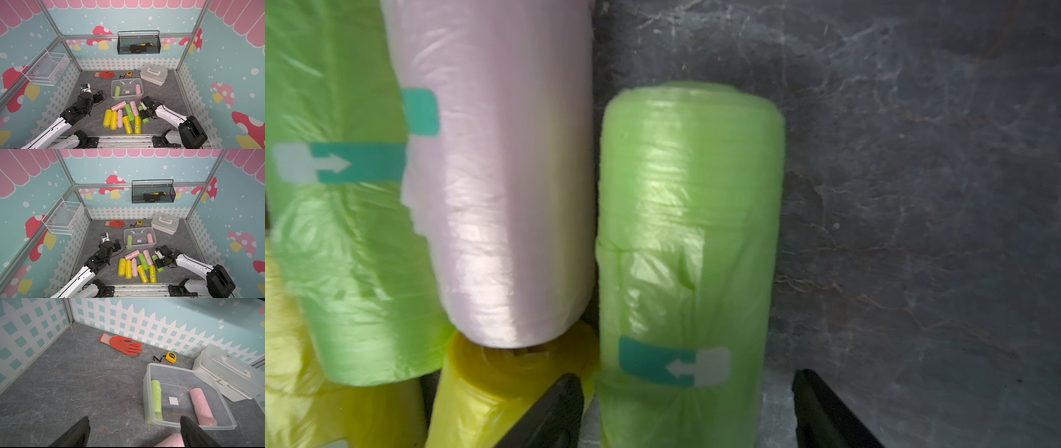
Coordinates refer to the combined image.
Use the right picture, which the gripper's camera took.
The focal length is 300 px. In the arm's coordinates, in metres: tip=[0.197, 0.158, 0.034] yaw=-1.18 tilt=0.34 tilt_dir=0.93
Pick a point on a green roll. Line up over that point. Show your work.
Green roll: pixel (690, 228)
Spot straight below the gripper: (686, 397)
Offset right in the picture ≈ 0.003 m
Offset up in the picture ≈ 0.054 m
Picture right, in the arm's axes = (cos(yaw), sin(yaw)) = (cos(-1.18), sin(-1.18)) = (0.381, -0.925)
Picture up, in the arm's axes = (-sin(yaw), cos(yaw)) = (0.925, 0.381)
Move = offset right * picture right + offset up * picture up = 0.003 * (0.381, -0.925) + 0.054 * (0.925, 0.381) = (0.051, 0.018) m
Goal = tip + move = (0.197, 0.158) + (0.051, 0.018) = (0.248, 0.176) m
Length of the move = sqrt(0.051^2 + 0.018^2) = 0.054 m
Lined up to begin with (within 0.02 m)? 0.054 >= 0.02, so no
